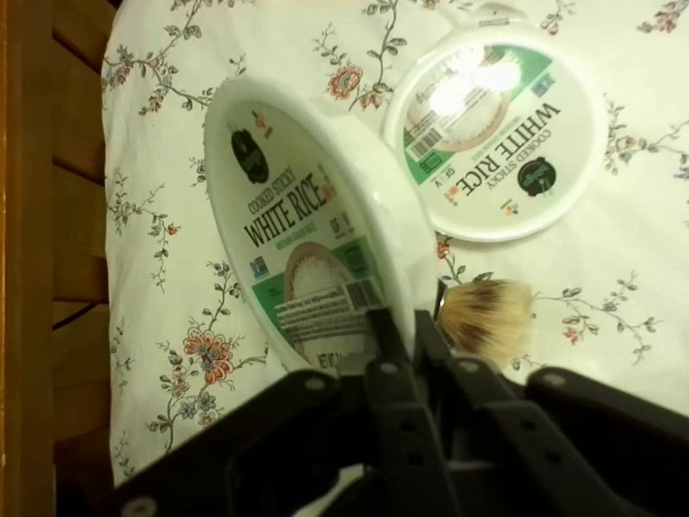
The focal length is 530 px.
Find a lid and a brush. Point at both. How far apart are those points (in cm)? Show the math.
Lid: at (496, 124), depth ≈ 32.9 cm
Brush: at (483, 311), depth ≈ 30.9 cm
Offset in the image plane ≈ 11.6 cm
Depth offset = 32.9 - 30.9 = 2.0 cm
Straight-line distance = √(offset in the image plane² + depth offset²) = √(11.6² + 2.0²) = 11.8 cm
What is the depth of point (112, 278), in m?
0.393
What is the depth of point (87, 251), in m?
0.378
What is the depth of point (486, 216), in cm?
32.0
